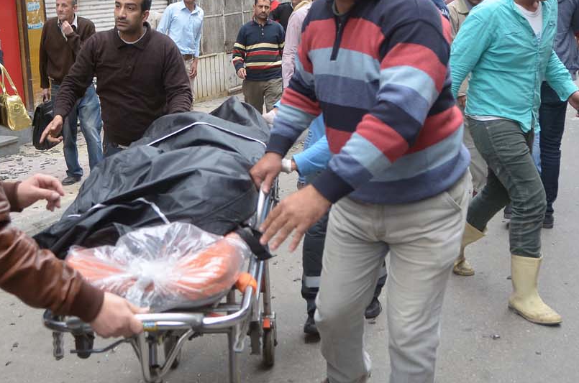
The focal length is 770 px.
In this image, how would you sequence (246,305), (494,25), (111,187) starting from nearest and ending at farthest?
1. (246,305)
2. (111,187)
3. (494,25)

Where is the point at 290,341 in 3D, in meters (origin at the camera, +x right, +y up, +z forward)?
(0.00, -0.83, 4.29)

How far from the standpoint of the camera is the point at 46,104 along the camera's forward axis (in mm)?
5679

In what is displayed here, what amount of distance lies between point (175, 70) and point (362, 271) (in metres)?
2.28

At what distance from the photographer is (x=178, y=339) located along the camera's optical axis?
110 inches

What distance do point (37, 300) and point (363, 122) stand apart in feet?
3.70

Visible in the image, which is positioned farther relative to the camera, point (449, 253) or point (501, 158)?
point (501, 158)

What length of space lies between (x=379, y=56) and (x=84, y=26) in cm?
573

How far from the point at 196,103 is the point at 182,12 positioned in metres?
3.33

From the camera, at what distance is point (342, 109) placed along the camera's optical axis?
2814mm

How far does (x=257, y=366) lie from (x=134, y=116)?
1853 millimetres

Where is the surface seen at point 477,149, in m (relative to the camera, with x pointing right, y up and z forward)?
(1.13, 0.26, 4.68)

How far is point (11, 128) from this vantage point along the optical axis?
722 cm

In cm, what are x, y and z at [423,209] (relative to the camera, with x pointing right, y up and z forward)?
(49, -7, 289)

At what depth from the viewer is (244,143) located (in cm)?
350

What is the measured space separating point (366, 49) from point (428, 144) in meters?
0.41

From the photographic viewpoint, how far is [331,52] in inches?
110

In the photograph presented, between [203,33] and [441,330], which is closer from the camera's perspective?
[441,330]

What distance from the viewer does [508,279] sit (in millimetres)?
5245

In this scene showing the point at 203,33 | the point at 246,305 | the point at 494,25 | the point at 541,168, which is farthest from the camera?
the point at 203,33

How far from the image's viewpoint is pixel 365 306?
3.17m

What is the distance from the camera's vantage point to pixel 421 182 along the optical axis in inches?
111

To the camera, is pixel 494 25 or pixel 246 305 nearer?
pixel 246 305
